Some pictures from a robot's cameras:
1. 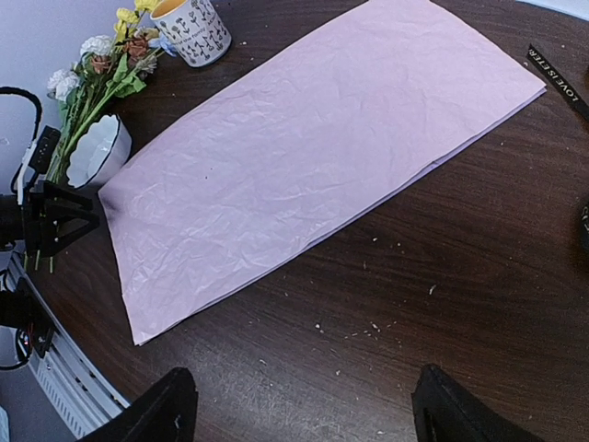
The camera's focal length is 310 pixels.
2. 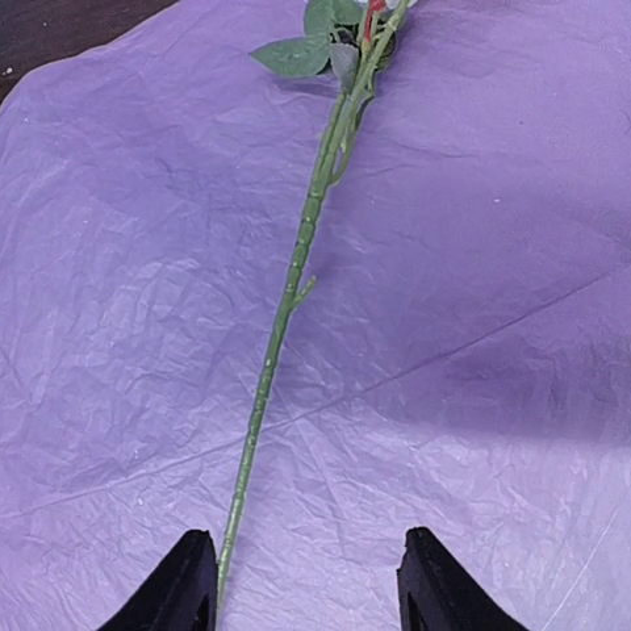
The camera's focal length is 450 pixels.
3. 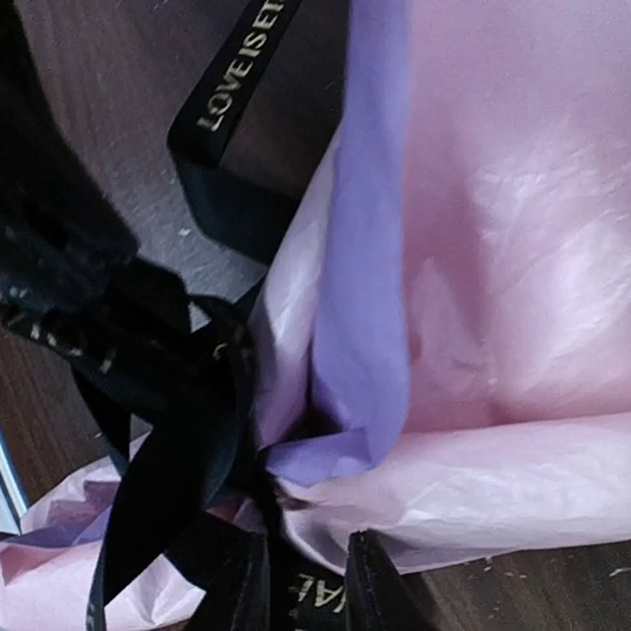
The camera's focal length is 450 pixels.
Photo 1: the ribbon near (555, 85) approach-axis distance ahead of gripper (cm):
23
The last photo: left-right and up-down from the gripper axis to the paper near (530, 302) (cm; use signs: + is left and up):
(-5, +5)
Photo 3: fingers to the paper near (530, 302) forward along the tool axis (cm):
3
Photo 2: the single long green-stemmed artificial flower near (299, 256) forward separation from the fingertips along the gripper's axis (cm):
12
